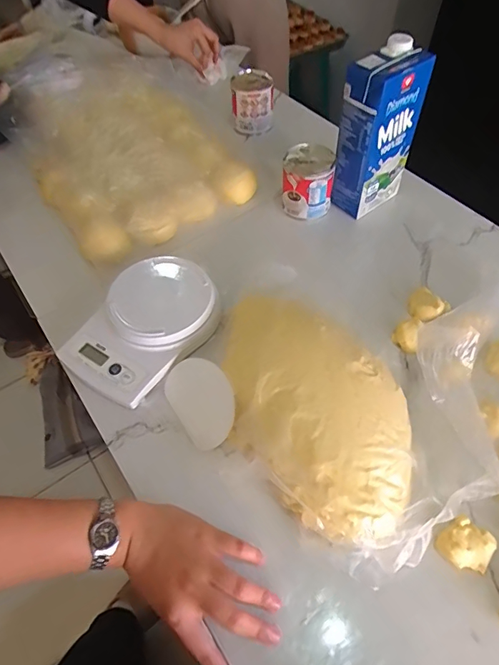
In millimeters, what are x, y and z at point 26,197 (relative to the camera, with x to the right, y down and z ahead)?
(-435, -263, 839)

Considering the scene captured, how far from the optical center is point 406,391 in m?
0.463

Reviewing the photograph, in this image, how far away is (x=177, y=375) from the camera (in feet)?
1.553

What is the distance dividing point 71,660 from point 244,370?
0.685 m

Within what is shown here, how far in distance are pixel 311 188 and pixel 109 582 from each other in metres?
1.036

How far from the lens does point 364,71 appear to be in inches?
19.14

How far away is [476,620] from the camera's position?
1.168 ft

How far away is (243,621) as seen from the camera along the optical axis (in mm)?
333

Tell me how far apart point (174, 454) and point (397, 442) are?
0.720 feet

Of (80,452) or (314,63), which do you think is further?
(314,63)

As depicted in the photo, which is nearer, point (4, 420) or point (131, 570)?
point (131, 570)

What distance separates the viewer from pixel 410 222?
0.622 metres

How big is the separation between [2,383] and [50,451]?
0.317 metres

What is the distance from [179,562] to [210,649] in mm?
68

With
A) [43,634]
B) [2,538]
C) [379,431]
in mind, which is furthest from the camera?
[43,634]

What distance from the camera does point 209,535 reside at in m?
0.366

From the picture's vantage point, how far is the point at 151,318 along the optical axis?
0.489 metres

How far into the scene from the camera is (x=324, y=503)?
36.6 cm

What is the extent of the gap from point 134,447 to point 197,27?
71.4 centimetres

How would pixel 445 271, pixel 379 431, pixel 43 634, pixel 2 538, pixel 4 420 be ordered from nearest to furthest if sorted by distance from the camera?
pixel 2 538 < pixel 379 431 < pixel 445 271 < pixel 43 634 < pixel 4 420

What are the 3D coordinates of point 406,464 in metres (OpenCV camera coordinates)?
(0.144, 0.121, 0.393)

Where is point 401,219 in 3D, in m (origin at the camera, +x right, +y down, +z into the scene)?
(0.222, -0.164, 0.627)
